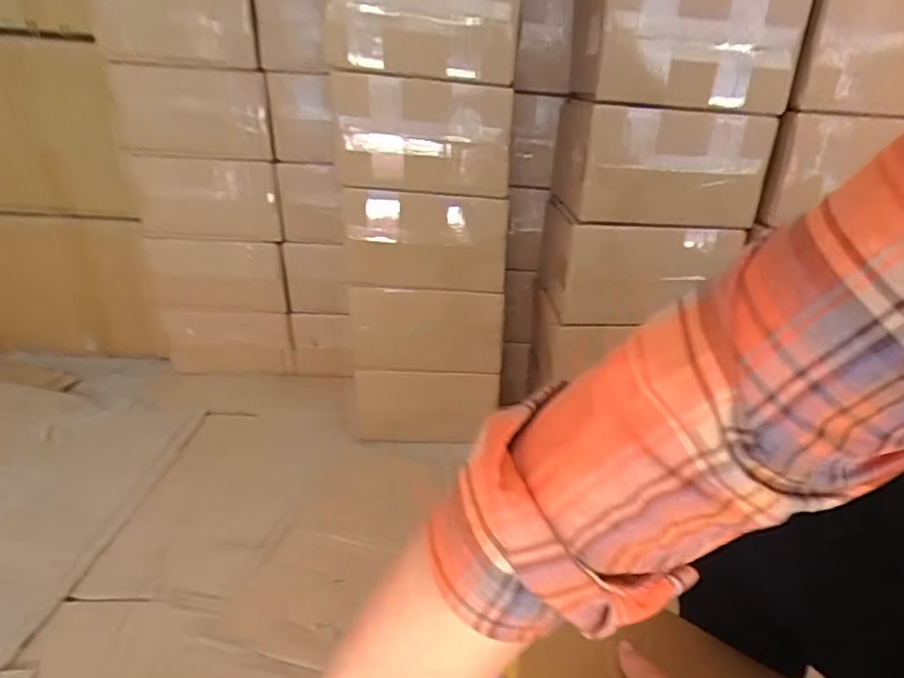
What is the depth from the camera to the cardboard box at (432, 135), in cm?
91.8
